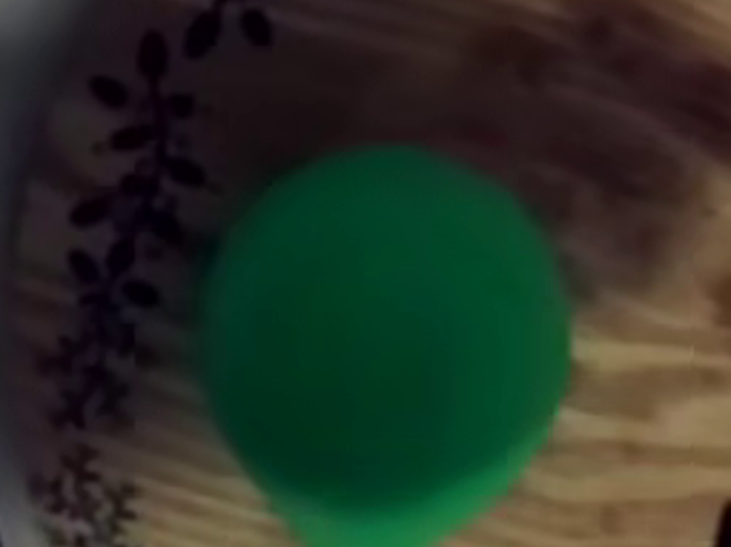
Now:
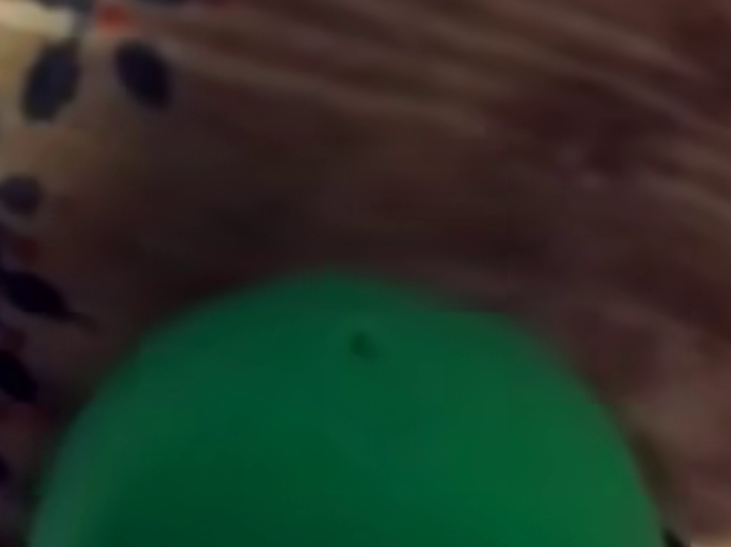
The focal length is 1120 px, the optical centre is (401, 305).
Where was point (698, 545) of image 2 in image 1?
[610, 337]
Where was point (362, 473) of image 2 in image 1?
[414, 203]
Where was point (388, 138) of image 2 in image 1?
[400, 66]
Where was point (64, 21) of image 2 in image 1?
out of view
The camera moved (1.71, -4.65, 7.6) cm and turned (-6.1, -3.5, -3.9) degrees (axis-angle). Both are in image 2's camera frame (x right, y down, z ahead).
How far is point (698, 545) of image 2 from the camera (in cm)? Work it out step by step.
Same point in image 1: (610, 337)
Lens distortion: too large to triangulate
Depth ≈ 14.9 cm
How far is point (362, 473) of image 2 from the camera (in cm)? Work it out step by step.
Same point in image 1: (414, 203)
Lens distortion: small
With the camera's turn undone = (414, 203) rotated by (6.1, 3.5, 3.9) degrees = (494, 84)
Disparity in y = 84 − 473 = -389 px
Pixels from centre = 84 − 305 = -221 px
Depth = (focal length × move down − pixels from centre × move ahead) / disparity = (1120 × (-4.65) − (-221) × 7.6) / (-389) = (-5208 − (-1679.6)) / (-389) = -3528.4 / (-389) = 9.1 cm
